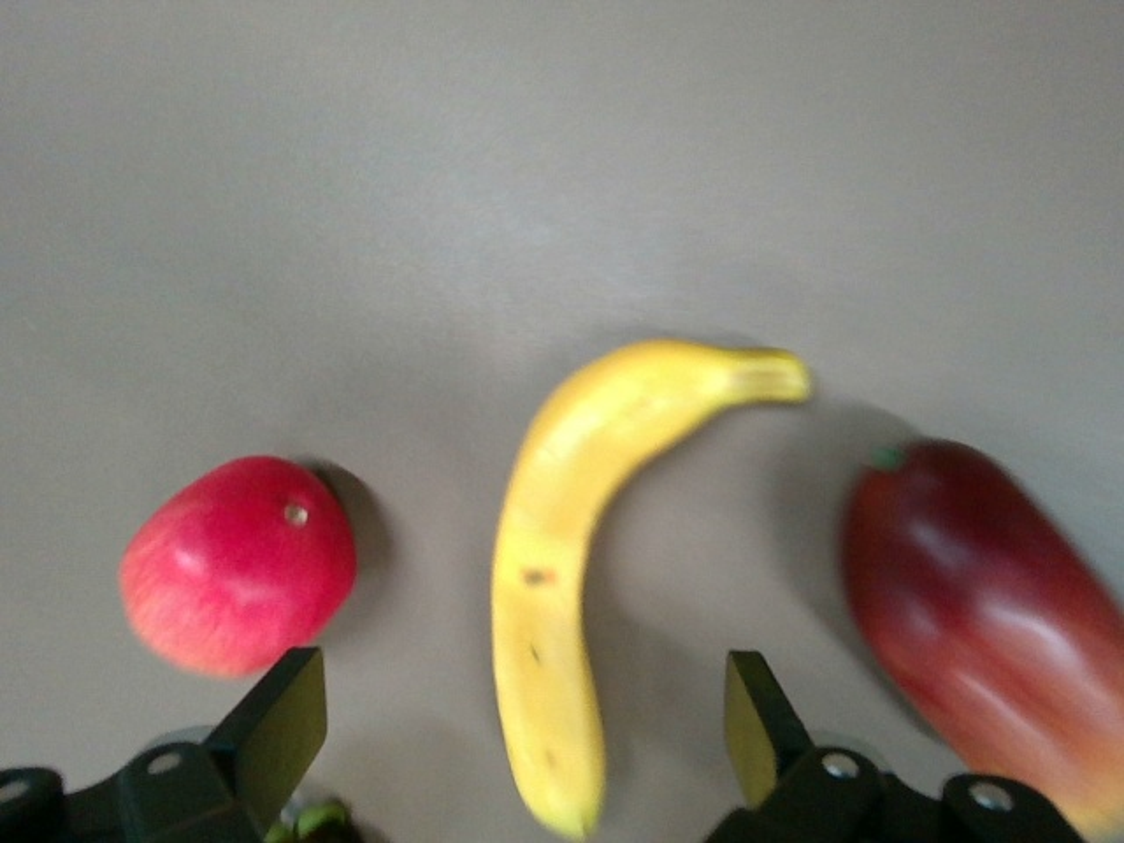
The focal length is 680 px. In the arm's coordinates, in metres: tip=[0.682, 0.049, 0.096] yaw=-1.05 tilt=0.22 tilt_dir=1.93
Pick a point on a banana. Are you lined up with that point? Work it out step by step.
Banana: at (580, 562)
Going straight down, the gripper lands at: (581, 600)
Error right in the image ≈ 0.000 m
Error up in the image ≈ 0.014 m
Image right, in the arm's axes = (cos(yaw), sin(yaw)) = (cos(-1.05), sin(-1.05)) = (0.498, -0.867)
Image up, in the arm's axes = (-sin(yaw), cos(yaw)) = (0.867, 0.498)
Move = error right · image right + error up · image up = 0.000 · (0.498, -0.867) + 0.014 · (0.867, 0.498) = (0.012, 0.007) m
Goal = tip + move = (0.682, 0.049) + (0.012, 0.007) = (0.694, 0.056) m
Distance to move = √(0.012² + 0.007²) = 0.014 m
Lined up (within 0.02 m)? 0.014 < 0.02, so yes
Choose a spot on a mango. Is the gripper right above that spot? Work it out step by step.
Mango: at (984, 624)
Going straight down, the gripper lands at: (581, 600)
Error right in the image ≈ 0.115 m
Error up in the image ≈ 0.008 m (as if seen from straight overhead; perspective puts the point's pixel below the landing spot)
Image right, in the arm's axes = (cos(yaw), sin(yaw)) = (cos(-1.05), sin(-1.05)) = (0.498, -0.867)
Image up, in the arm's axes = (-sin(yaw), cos(yaw)) = (0.867, 0.498)
Move = error right · image right + error up · image up = 0.115 · (0.498, -0.867) + 0.008 · (0.867, 0.498) = (0.064, -0.096) m
Goal = tip + move = (0.682, 0.049) + (0.064, -0.096) = (0.746, -0.047) m
Distance to move = √(0.064² + (-0.096)²) = 0.115 m
Lined up (within 0.02 m)? 0.115 ≥ 0.02, so no
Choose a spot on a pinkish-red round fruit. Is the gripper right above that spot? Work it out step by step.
Pinkish-red round fruit: at (237, 562)
Going straight down, the gripper lands at: (581, 600)
Error right in the image ≈ -0.110 m
Error up in the image ≈ 0.017 m
Image right, in the arm's axes = (cos(yaw), sin(yaw)) = (cos(-1.05), sin(-1.05)) = (0.498, -0.867)
Image up, in the arm's axes = (-sin(yaw), cos(yaw)) = (0.867, 0.498)
Move = error right · image right + error up · image up = -0.110 · (0.498, -0.867) + 0.017 · (0.867, 0.498) = (-0.040, 0.104) m
Goal = tip + move = (0.682, 0.049) + (-0.040, 0.104) = (0.642, 0.153) m
Distance to move = √((-0.040)² + 0.104²) = 0.111 m
Lined up (within 0.02 m)? 0.111 ≥ 0.02, so no
